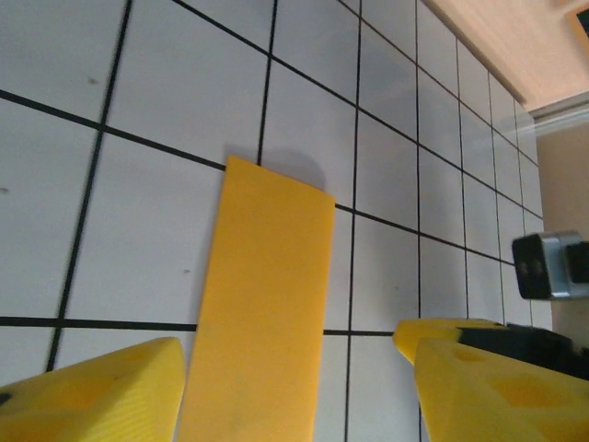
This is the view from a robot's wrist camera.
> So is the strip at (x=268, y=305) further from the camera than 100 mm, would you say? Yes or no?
Yes.
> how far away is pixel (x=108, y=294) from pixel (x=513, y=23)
About 616 mm.
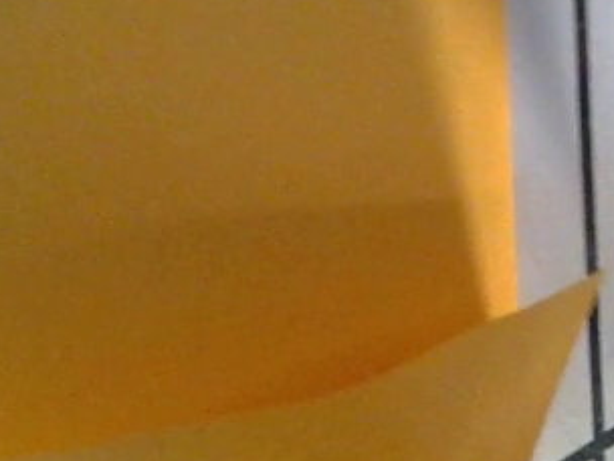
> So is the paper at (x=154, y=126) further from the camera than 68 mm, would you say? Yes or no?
Yes.
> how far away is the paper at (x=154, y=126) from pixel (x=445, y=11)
About 47 mm.
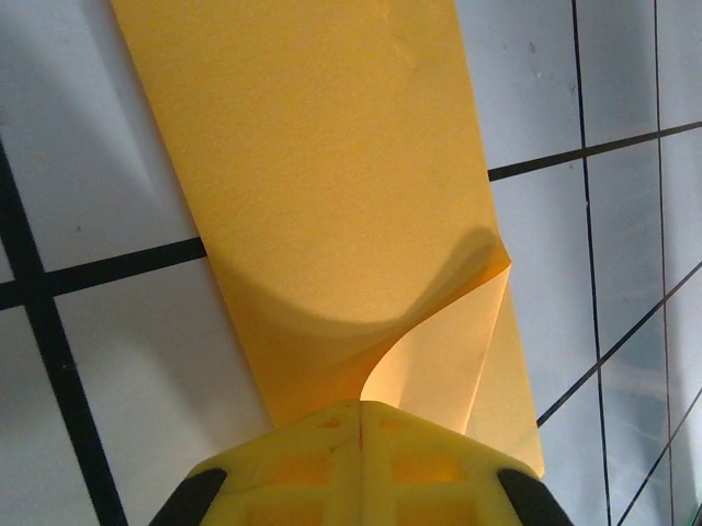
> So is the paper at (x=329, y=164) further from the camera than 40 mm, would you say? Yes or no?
Yes.
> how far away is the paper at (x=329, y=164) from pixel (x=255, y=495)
About 70 mm.
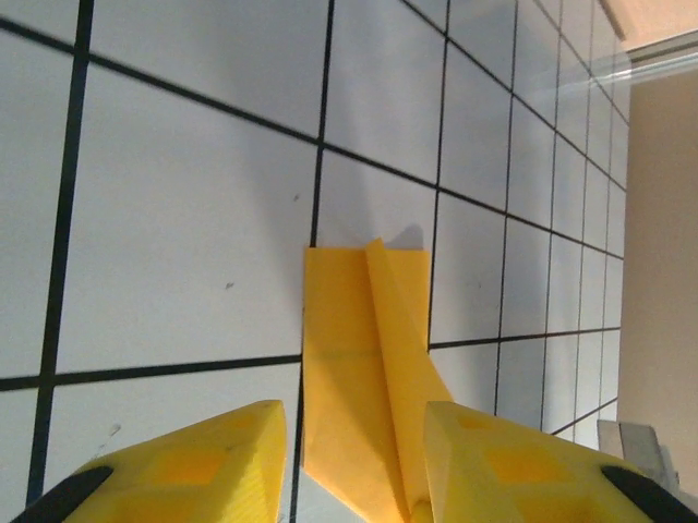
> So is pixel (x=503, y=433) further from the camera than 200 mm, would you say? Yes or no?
No.
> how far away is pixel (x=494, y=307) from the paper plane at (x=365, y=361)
About 149 mm.
